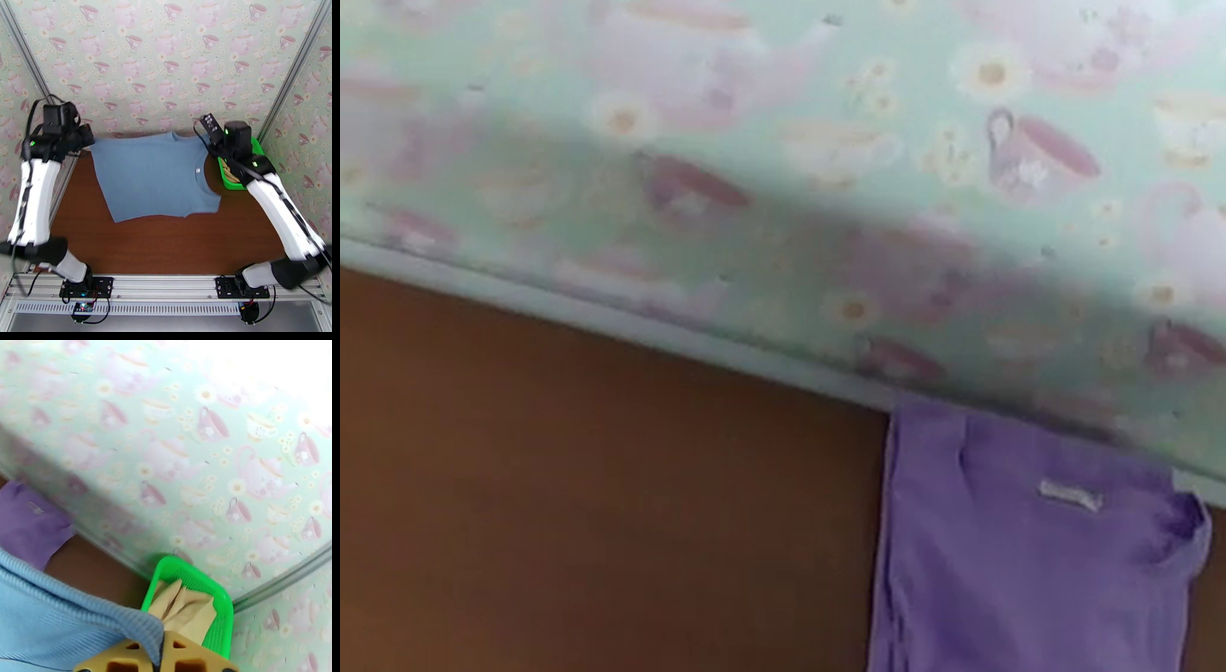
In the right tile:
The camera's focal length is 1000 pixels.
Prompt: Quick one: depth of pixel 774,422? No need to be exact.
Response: 59 centimetres

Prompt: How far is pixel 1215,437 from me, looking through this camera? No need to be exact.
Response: 66 centimetres

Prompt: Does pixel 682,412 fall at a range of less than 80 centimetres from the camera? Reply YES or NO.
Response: YES

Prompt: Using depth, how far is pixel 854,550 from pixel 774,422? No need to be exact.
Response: 9 centimetres

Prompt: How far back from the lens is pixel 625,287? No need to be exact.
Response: 62 centimetres

